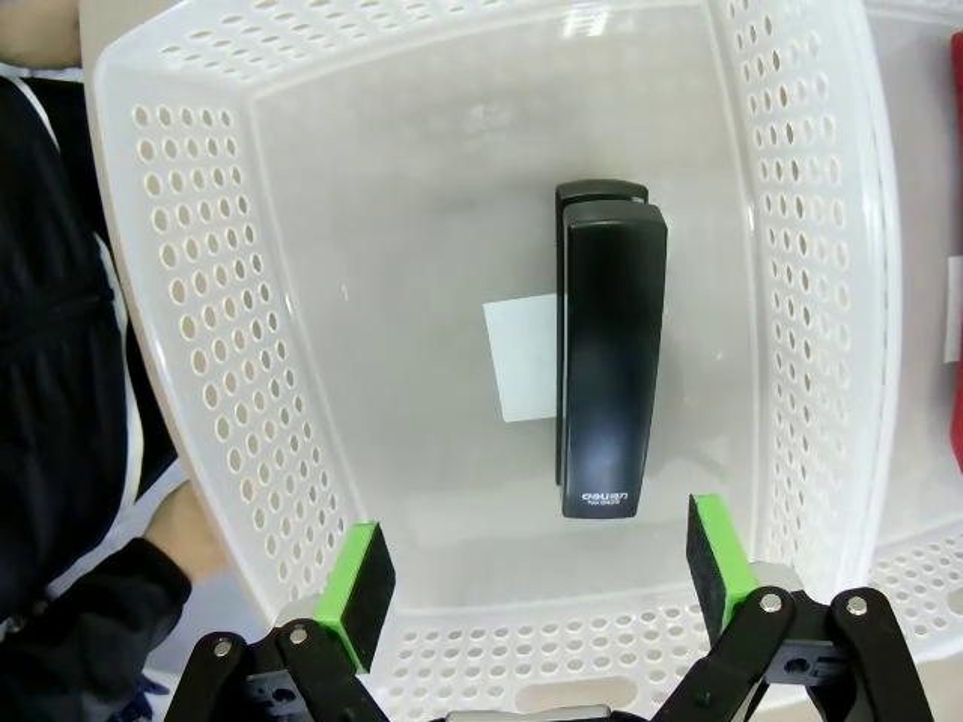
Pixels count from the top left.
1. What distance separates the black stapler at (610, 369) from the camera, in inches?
6.4 inches
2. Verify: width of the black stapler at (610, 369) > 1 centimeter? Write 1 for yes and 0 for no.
1
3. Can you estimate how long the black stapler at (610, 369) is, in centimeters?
11.9 centimeters
